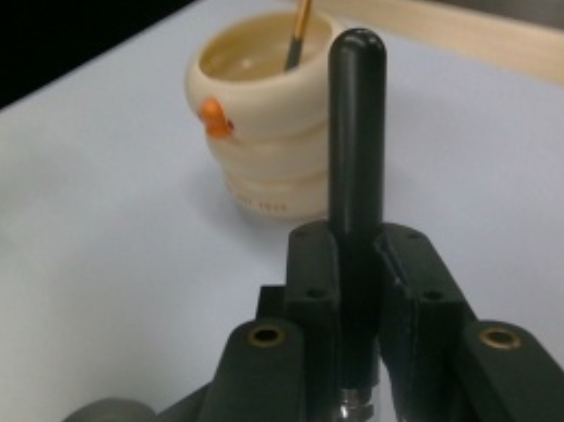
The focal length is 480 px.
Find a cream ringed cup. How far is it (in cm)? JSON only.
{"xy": [269, 134], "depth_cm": 25.0}
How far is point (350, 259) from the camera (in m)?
0.087
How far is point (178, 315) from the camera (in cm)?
27.8
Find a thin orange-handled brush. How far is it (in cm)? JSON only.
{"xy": [300, 20], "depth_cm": 27.7}
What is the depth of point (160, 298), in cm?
28.9
